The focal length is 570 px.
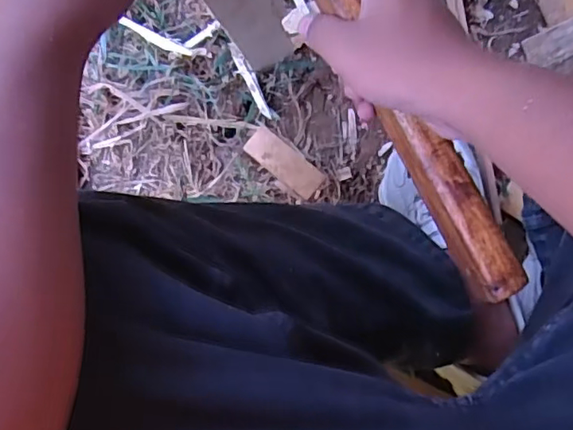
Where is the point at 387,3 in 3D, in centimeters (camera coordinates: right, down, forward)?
(5.6, -11.7, 31.4)

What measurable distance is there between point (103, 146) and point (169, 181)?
0.078 m

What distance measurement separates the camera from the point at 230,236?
1.183 feet

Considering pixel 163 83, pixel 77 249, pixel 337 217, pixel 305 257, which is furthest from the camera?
pixel 163 83

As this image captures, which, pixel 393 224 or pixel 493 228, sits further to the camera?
pixel 393 224

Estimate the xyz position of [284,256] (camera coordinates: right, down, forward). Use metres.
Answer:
(-0.001, 0.028, 0.383)

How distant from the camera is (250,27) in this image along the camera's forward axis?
542mm

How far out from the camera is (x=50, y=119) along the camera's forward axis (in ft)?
0.886

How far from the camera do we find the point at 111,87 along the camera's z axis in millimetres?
589

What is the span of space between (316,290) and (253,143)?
0.919 feet

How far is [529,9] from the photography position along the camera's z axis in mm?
651

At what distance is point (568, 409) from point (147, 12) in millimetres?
550

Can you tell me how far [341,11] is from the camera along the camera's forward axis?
34.2cm

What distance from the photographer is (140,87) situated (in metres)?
0.601

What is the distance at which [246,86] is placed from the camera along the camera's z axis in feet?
2.076

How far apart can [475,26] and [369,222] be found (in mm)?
302

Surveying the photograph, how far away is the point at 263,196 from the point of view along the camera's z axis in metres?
0.616

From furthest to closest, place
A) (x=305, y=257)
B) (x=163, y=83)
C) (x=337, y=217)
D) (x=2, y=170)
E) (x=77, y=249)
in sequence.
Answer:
(x=163, y=83), (x=337, y=217), (x=305, y=257), (x=77, y=249), (x=2, y=170)

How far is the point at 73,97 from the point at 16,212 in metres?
0.076

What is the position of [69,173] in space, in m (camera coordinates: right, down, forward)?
(-0.106, -0.020, 0.277)

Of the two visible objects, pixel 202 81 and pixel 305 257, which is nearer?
pixel 305 257

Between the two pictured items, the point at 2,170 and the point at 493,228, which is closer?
the point at 2,170

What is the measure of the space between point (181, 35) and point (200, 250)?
1.208 ft
